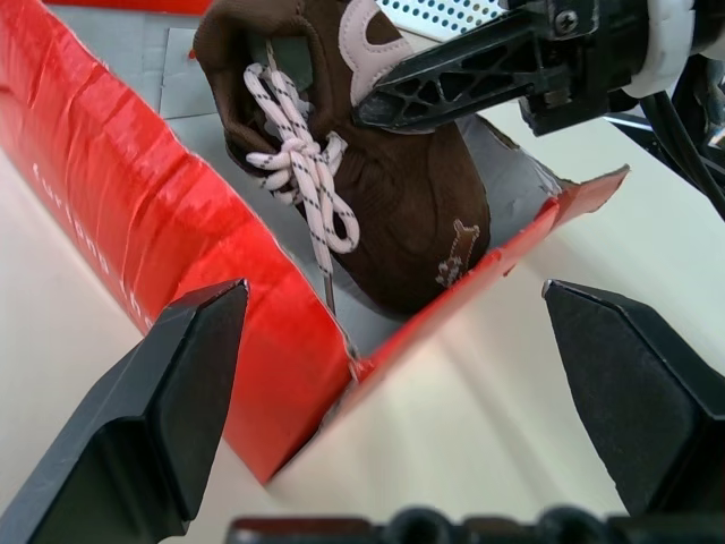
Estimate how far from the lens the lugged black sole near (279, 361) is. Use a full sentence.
The camera can't see the lugged black sole from here.
Is a shoe visible? Yes or no?
yes
